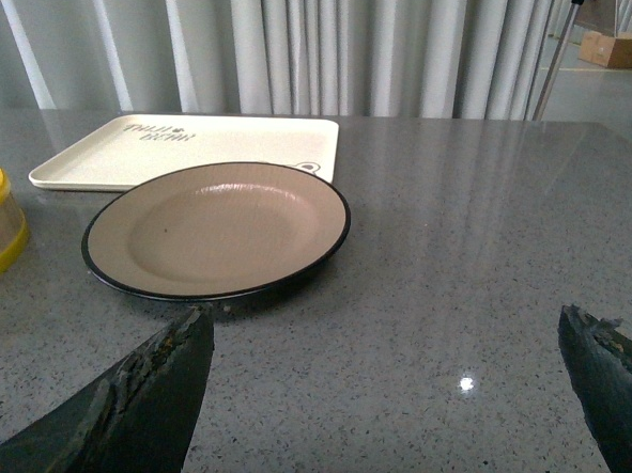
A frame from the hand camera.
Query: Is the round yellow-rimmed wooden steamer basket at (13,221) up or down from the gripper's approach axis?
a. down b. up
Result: a
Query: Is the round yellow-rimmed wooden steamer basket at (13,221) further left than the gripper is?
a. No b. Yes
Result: b
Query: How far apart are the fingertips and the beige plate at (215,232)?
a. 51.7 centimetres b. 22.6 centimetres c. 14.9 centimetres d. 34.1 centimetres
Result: d
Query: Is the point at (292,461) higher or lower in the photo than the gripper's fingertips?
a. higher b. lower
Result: b
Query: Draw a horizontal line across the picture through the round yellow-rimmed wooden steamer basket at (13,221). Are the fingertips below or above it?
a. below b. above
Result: a
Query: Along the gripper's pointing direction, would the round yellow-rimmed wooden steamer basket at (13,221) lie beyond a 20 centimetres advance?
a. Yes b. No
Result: a
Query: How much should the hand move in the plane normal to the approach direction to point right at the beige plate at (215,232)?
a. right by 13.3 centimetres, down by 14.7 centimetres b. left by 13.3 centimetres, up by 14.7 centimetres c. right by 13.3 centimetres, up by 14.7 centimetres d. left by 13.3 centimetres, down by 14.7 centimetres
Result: d
